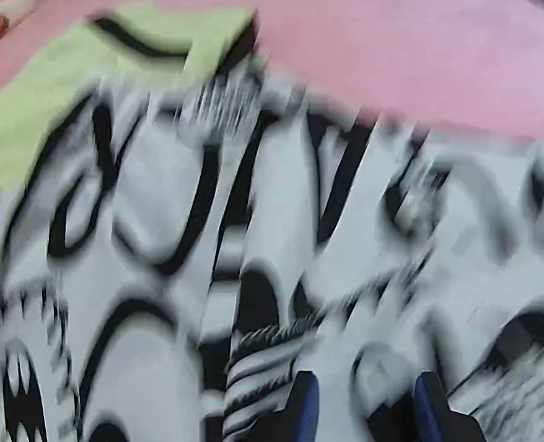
depth offset pixel (29, 302) relative to pixel (266, 433): 7.7 centimetres
pixel (183, 233)-to-pixel (163, 28) depth gap: 18.5 centimetres
pixel (92, 158) camera distance: 22.0 centimetres
pixel (461, 62) observed depth: 42.8 centimetres
true distance pixel (183, 233) to pixel (266, 433): 11.5 centimetres
